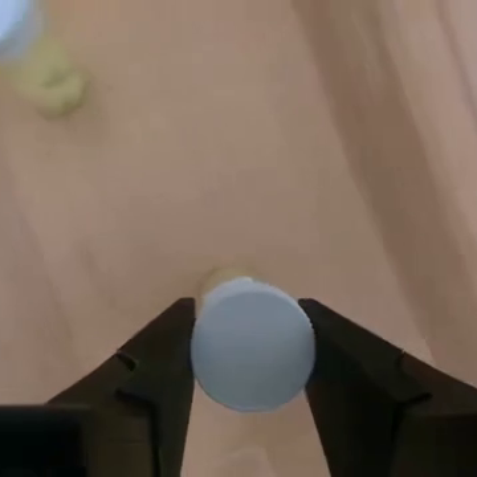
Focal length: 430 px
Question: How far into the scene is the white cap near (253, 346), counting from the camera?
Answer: Roughly 0.09 m

